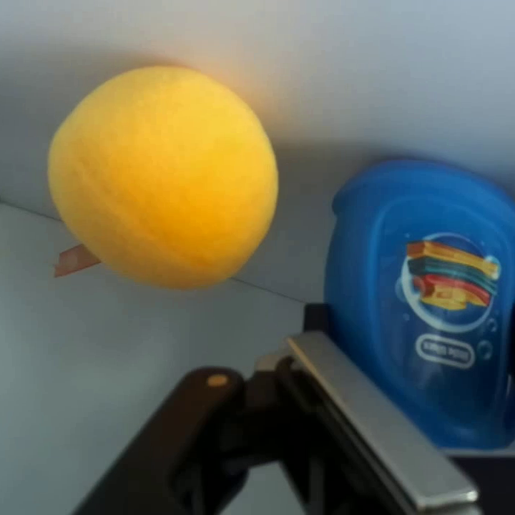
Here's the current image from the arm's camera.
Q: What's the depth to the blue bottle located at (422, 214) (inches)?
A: ~6.0 inches.
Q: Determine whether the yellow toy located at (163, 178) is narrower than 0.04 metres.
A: Nope.
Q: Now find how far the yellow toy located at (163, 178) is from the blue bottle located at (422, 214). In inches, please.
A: ~2.9 inches.
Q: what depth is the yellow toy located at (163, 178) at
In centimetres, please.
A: ~13.5 centimetres.
